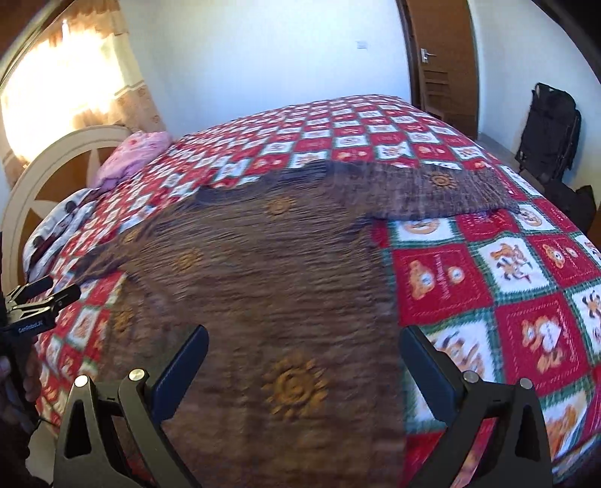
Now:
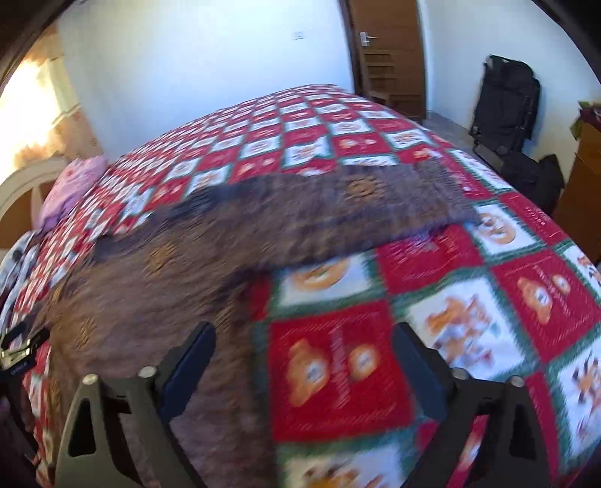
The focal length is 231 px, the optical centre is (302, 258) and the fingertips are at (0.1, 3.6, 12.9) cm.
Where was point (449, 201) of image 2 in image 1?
[499, 195]
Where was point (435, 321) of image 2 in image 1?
[495, 254]
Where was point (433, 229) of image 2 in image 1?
[489, 210]
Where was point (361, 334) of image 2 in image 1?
[452, 260]
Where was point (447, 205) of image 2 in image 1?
[498, 197]
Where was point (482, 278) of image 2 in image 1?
[520, 238]
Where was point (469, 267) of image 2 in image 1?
[512, 231]
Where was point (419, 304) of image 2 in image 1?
[485, 247]
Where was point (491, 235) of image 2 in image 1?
[526, 220]
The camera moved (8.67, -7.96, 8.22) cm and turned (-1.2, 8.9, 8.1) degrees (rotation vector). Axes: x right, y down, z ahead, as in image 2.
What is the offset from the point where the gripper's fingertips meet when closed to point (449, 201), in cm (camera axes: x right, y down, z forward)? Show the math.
Same point in image 1: (499, 195)
Lens distortion: too large to triangulate
Depth: about 21.2 cm
Right of the camera: about 16.2 cm
Down from the camera: about -6.3 cm
Offset = (right, down, depth) - fingertips = (16.2, -6.3, 21.2) - (0.1, 3.6, 12.9) = (16.1, -9.9, 8.3) cm
Between the fingers? no
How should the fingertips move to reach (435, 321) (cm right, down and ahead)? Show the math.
Same point in image 1: (495, 254)
Lens distortion: too large to triangulate
Depth: about 13.8 cm
Right of the camera: about 9.3 cm
Down from the camera: about 4.4 cm
Offset = (right, down, depth) - fingertips = (9.3, 4.4, 13.8) - (0.1, 3.6, 12.9) = (9.2, 0.8, 0.9) cm
Between the fingers? no
